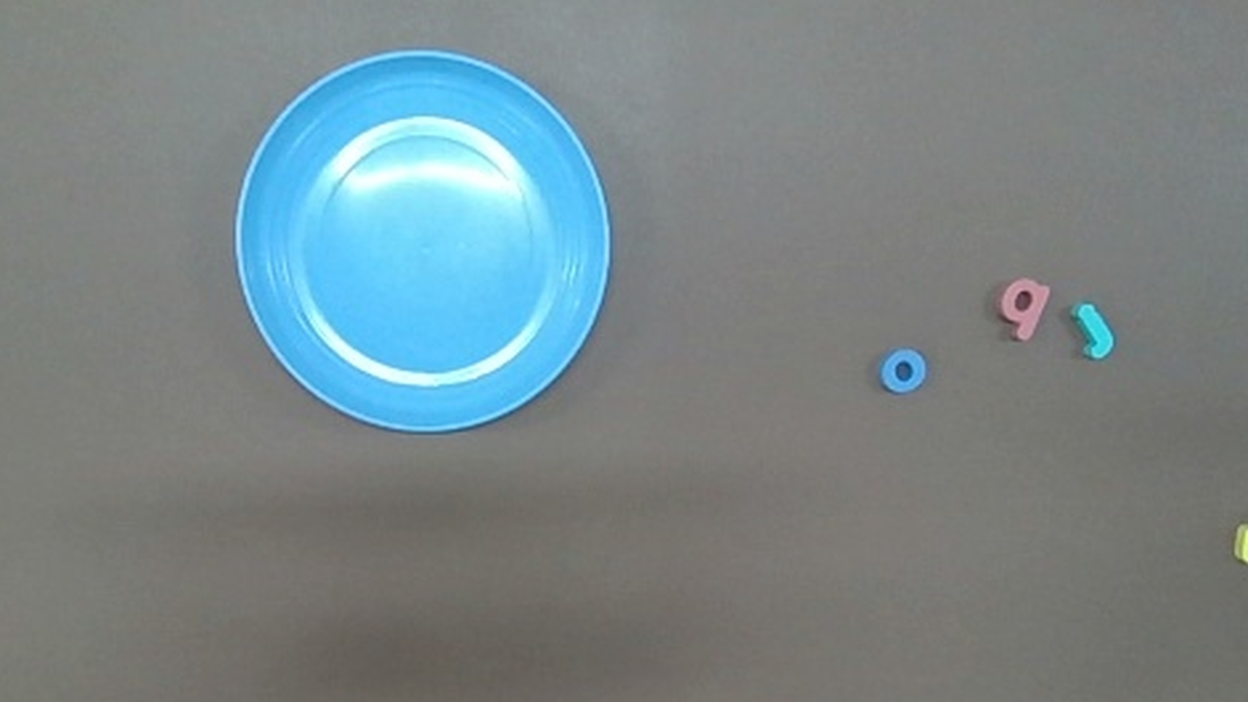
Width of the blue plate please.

0.198 m.

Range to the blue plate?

0.558 m.

